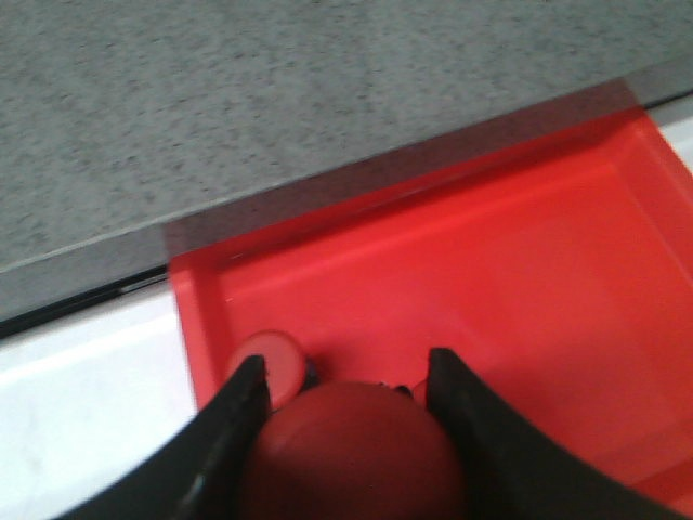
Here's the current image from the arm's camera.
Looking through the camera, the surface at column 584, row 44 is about 305 mm away.
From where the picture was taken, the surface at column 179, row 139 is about 289 mm away.
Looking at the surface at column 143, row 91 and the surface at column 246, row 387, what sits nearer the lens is the surface at column 246, row 387.
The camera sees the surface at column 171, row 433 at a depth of 315 mm.
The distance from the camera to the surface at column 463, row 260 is 343 mm.
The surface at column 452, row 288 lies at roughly 335 mm from the camera.
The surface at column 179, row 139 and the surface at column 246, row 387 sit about 223 mm from each other.
